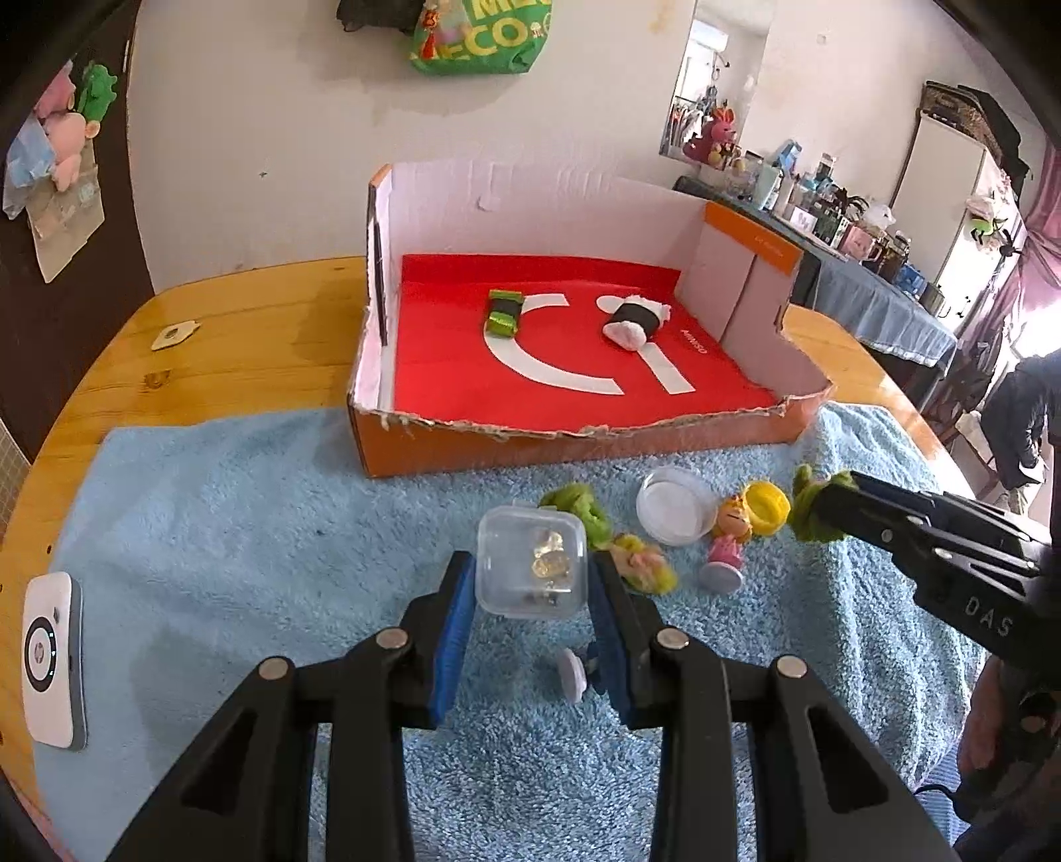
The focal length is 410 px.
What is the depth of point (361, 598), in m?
0.145
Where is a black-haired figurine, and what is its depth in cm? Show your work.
Pixel: (635, 321)
Opposite edges: (618, 306), (654, 334)
Apparent size = √((654 - 618)² + (334 - 306)²) = 46 px
Physical size ≈ 3.4 cm
Depth = focal length · physical size / apparent size = 410 · 3.4 / 46 = 30.3 cm
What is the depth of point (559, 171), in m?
0.265
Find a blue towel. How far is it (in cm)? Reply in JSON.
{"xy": [215, 546], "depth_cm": 14.3}
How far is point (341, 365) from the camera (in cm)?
24.2
